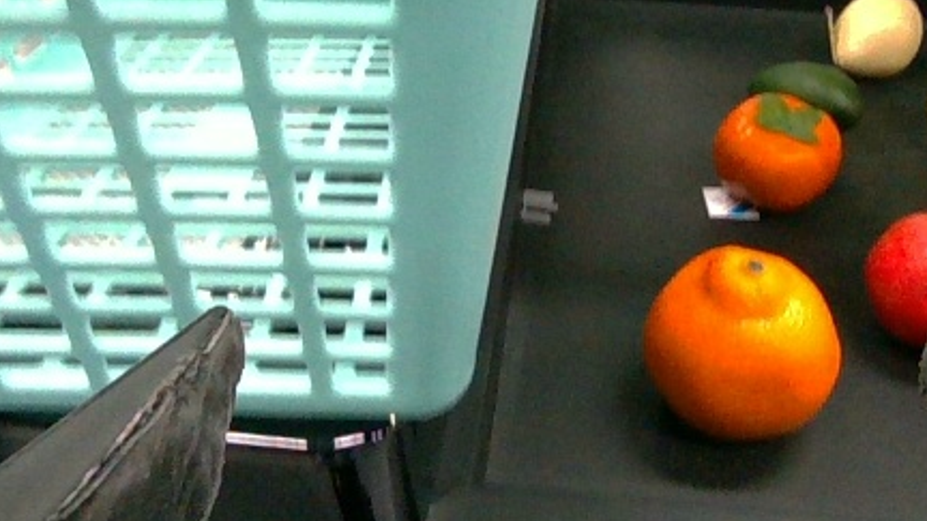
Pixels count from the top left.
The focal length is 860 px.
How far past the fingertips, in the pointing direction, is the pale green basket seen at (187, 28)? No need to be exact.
around 6 centimetres
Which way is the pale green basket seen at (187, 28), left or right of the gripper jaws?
left
